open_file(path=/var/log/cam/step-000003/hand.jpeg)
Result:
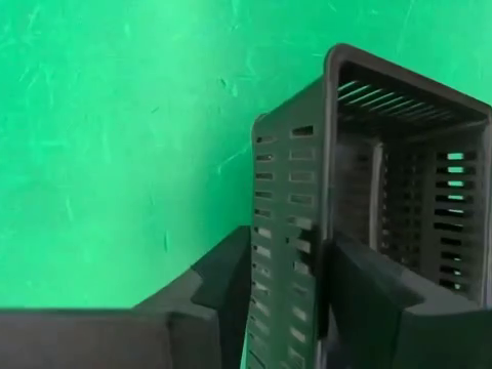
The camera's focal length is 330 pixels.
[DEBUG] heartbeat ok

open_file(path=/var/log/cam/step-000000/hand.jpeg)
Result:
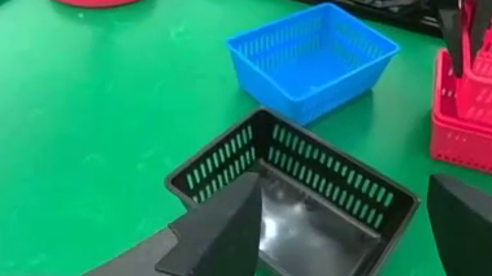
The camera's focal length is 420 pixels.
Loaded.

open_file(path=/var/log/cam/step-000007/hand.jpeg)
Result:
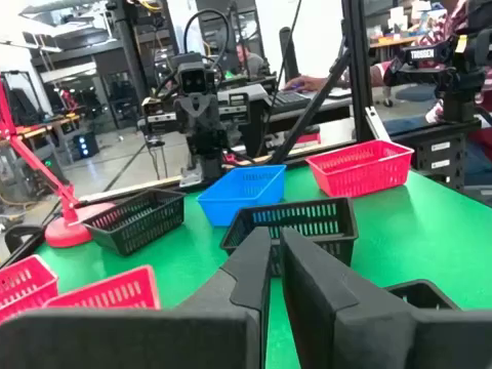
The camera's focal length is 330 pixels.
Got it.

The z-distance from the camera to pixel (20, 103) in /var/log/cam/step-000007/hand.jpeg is 4635 millimeters.
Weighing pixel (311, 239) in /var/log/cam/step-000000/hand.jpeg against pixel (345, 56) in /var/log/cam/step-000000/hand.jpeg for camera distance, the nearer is pixel (311, 239) in /var/log/cam/step-000000/hand.jpeg.
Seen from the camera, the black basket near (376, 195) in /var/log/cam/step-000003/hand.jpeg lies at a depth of 209 millimeters.
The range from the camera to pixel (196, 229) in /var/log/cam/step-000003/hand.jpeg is 206 millimeters.
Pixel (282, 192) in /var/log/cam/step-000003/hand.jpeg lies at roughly 123 millimeters from the camera.
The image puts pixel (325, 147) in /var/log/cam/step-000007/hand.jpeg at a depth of 837 millimeters.
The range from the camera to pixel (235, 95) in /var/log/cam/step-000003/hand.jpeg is 204 millimeters.
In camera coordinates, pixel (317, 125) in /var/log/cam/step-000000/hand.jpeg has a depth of 424 millimeters.
